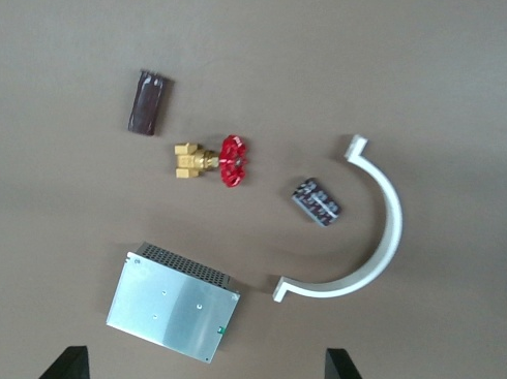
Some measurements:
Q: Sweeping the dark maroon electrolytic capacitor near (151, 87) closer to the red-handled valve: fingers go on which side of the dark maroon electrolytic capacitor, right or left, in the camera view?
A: Left
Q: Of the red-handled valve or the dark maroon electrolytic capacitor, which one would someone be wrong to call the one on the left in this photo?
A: The red-handled valve
